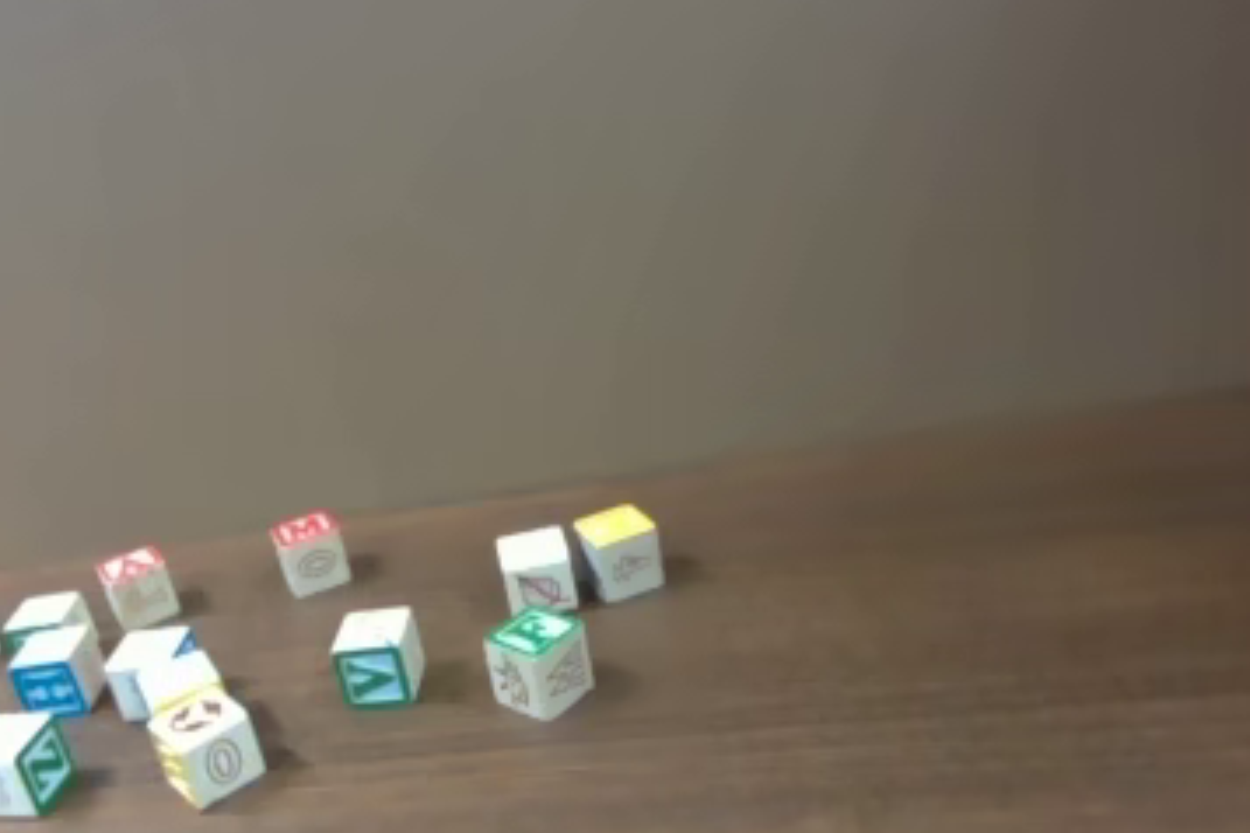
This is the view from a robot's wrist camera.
Which side of the green-faced cube at 533,649, right or left, should a spoon go if it must sit between the green-faced cube at 533,649 and the football cube at 12,761 in the picture?
left
If things can only be pushed rightward in the camera's view, which of the pale cube at 208,736 or the green-faced cube at 533,649 should be pushed to widen the gap between them?
the green-faced cube
If an outpainting tool extended the scene outward past the pale cube at 208,736, away from the football cube at 12,761, which border would grow, right or left?
right
